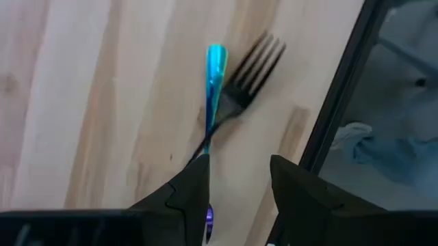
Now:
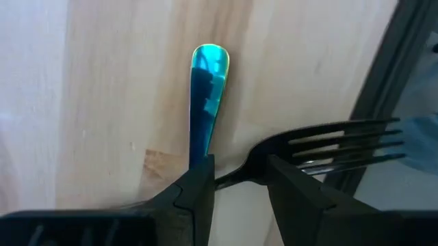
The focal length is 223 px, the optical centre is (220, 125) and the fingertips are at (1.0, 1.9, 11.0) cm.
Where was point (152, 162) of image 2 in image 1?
[203, 116]
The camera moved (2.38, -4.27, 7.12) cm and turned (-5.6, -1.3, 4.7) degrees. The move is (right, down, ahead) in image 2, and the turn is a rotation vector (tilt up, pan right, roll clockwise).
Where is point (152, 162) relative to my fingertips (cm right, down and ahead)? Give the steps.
Match in image 1: (203, 116)
Lens distortion: small
Without the rotation = (203, 116) rotated by (5.6, 1.3, -4.7) degrees = (206, 95)
Parallax in y = 95 - 162 = -67 px
Pixels from centre = 95 - 125 = -30 px
Depth = (focal length * move down - pixels from centre * move ahead) / parallax = (223 * (-4.27) - (-30) * 7.12) / (-67) = (-952.21 - (-213.6)) / (-67) = -738.61 / (-67) = 11.0 cm
Right of the camera = (x - centre x) * depth / focal length = (152 - 220) * 11.0 / 223 = -3.4 cm
Down from the camera = (y - centre y) * depth / focal length = (162 - 125) * 11.0 / 223 = 1.8 cm
From the fingertips = (right, down, depth) - fingertips = (-3.4, 1.8, 11.0) - (1.0, 1.9, 11.0) = (-4.4, -0.1, 0.0) cm
Would closing now pinch that exact spot? maybe
